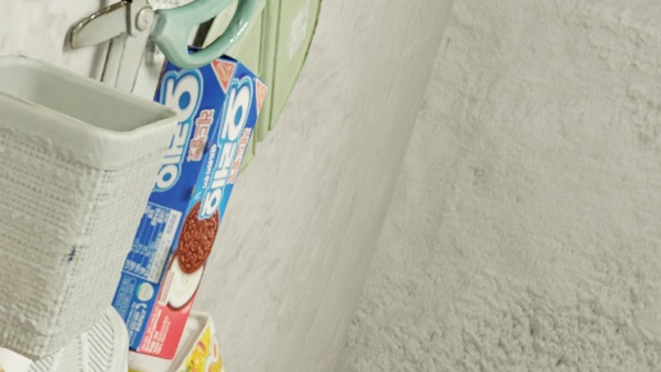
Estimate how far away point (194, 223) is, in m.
0.766
